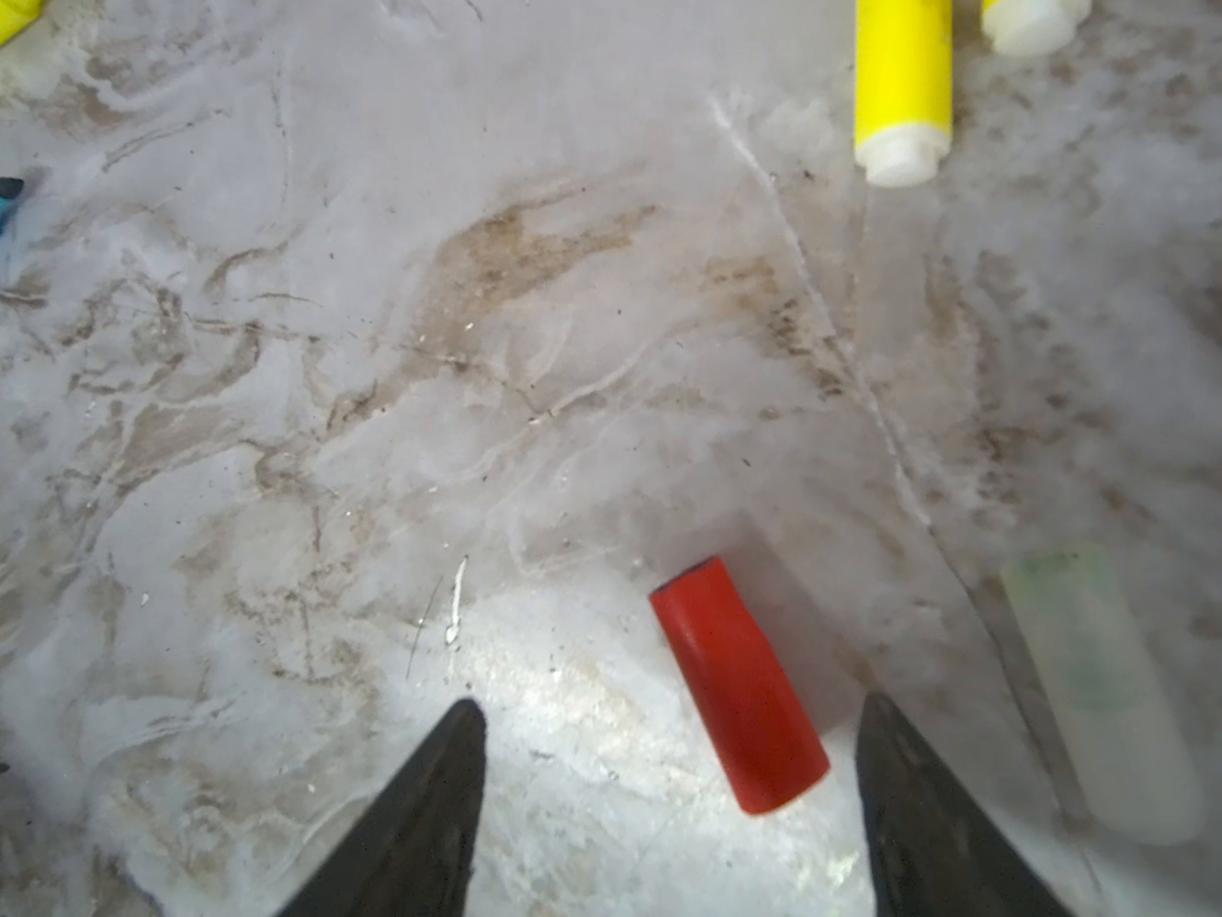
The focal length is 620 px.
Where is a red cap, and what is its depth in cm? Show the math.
Location: (749, 706)
Opposite edges: (696, 707), (780, 665)
Span in pixels = √((780 − 696)² + (707 − 665)²) = 94 px
Actual span ≈ 1.7 cm
Depth = focal length × actual span / span in pixels = 620 × 1.7 / 94 = 11.2 cm
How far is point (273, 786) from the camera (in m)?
0.161
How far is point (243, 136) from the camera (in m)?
0.172
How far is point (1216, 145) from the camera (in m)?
0.097
